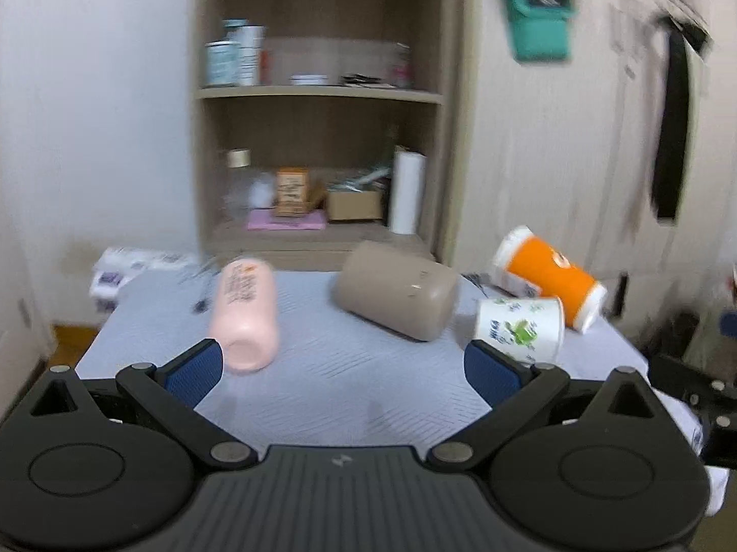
Suppose the pink cup at (246, 317) and the beige cup at (396, 297) swapped positions. From the camera's view, which side of the pink cup at (246, 317) would the beige cup at (396, 297) sit on, right or left?
Left
If the pink cup at (246, 317) is tapped gently on its left side as the camera sees it, so it shifts a bit, are the beige cup at (396, 297) and the pink cup at (246, 317) closer together or further apart afterwards?
Closer together
